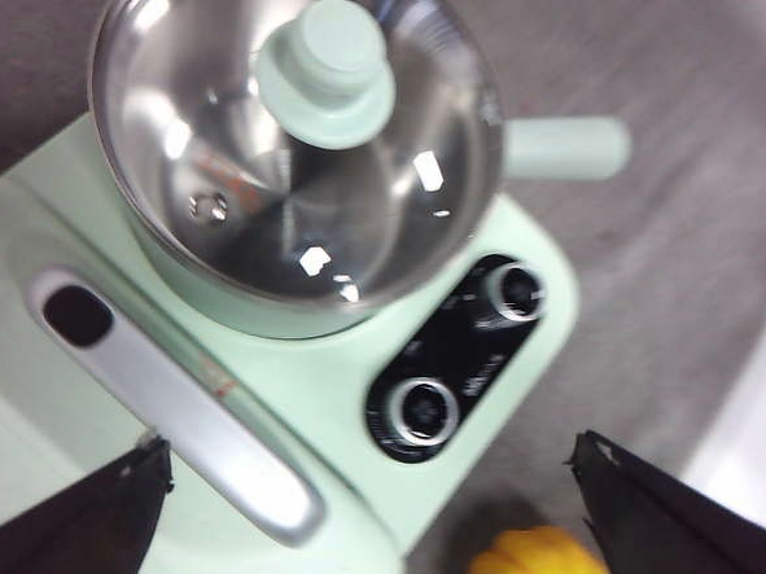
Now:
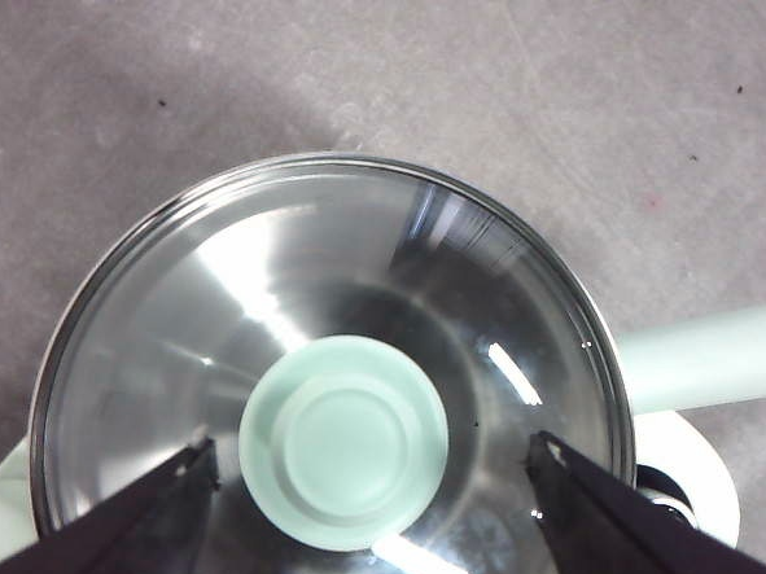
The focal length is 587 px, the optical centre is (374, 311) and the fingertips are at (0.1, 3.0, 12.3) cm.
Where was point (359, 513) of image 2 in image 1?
[350, 70]
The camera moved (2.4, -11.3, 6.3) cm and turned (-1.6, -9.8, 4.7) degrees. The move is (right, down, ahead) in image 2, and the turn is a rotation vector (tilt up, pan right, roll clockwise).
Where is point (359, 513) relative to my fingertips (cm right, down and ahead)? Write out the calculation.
Same point in image 1: (350, 70)
Lens distortion: small
Corrected for the turn = (350, 70) rotated by (1.6, 9.8, -4.7) degrees = (430, 48)
Disparity in y = 48 − 513 = -465 px
Pixels from centre = 48 − 311 = -263 px
Depth = (focal length × move down − pixels from centre × move ahead) ÷ disparity = (587 × (-11.3) − (-263) × 6.3) ÷ (-465) = (-6633.1 − (-1656.9)) ÷ (-465) = -4976.2 ÷ (-465) = 10.7 cm
Right of the camera = (x − centre x) × depth ÷ focal length = (359 − 374) × 10.7 ÷ 587 = -0.3 cm
Down from the camera = (y − centre y) × depth ÷ focal length = (513 − 311) × 10.7 ÷ 587 = 3.7 cm
Offset = (right, down, depth) − fingertips = (-0.3, 3.7, 10.7) − (0.1, 3.0, 12.3) = (-0.4, 0.7, -1.6) cm
If I closed now, would that point be between the fingertips? yes
